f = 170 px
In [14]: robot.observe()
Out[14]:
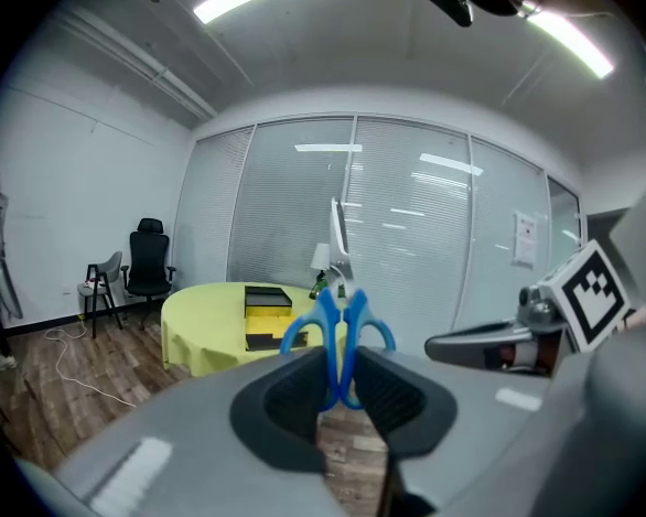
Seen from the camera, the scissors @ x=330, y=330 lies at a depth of 0.10m.
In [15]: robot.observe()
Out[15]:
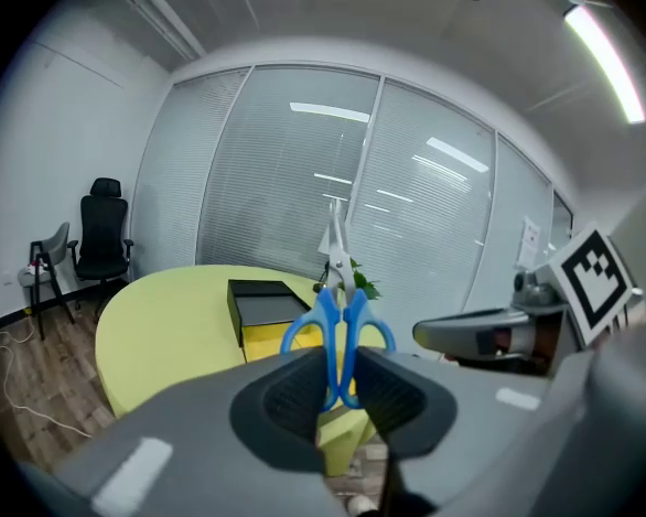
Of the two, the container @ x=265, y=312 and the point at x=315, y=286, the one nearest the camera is the container @ x=265, y=312.
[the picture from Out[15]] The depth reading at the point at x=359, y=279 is 0.63m.
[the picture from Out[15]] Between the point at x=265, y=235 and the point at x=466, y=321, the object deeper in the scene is the point at x=265, y=235.
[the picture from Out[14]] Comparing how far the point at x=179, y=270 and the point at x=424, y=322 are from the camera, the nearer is the point at x=424, y=322.
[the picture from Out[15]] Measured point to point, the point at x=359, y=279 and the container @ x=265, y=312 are 0.37m apart.
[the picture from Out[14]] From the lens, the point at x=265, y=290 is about 0.84m away.
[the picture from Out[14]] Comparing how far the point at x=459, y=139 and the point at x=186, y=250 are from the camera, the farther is the point at x=186, y=250.
